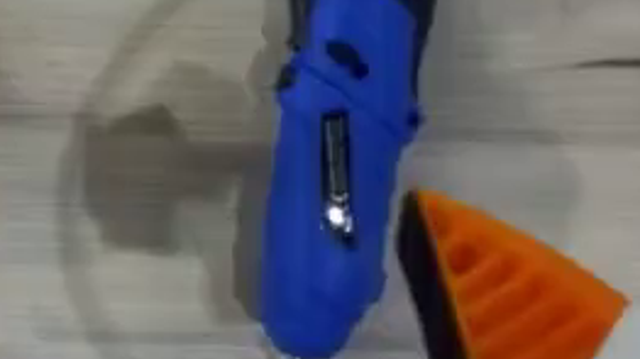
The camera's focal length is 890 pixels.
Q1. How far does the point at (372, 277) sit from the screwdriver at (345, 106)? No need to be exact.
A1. 6 cm

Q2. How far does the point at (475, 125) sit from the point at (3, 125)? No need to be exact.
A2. 19 cm

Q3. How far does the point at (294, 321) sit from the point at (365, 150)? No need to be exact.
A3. 7 cm

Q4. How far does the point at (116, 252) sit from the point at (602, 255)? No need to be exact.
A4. 20 cm

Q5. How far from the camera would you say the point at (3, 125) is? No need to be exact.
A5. 35 cm

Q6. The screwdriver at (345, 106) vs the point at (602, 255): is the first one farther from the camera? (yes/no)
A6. no

